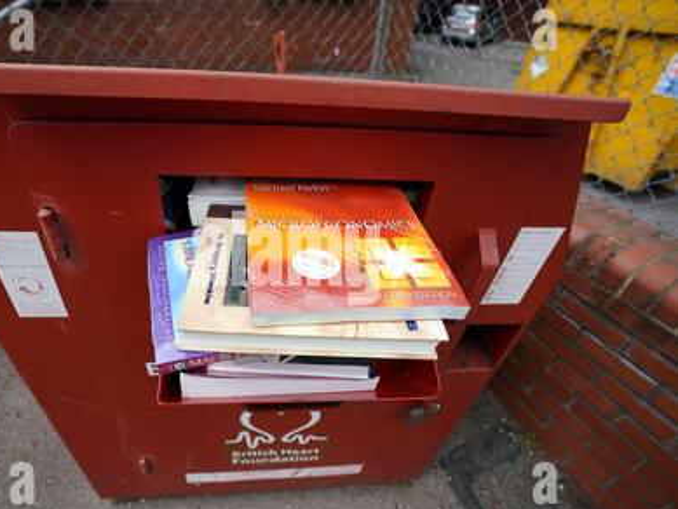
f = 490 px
Prompt: Which is closer: the book at (232, 311), the white book at (265, 386)?
A: the white book
B: the book
Response: B

Prompt: Which is closer: the spot at (138, 279), the red book cover at (342, 257)?
A: the red book cover at (342, 257)
B: the spot at (138, 279)
Response: A

Prompt: Which is closer: the blue book at (171, 300), the spot at (40, 333)?
A: the spot at (40, 333)
B: the blue book at (171, 300)
Response: B

Prompt: Which is closer: the spot at (51, 359), the spot at (351, 96)?
A: the spot at (51, 359)
B: the spot at (351, 96)
Response: B

Prompt: Please give distance of the red book cover at (342, 257) from the blue book at (171, 300).
A: 122 mm
B: 205 mm
Response: B

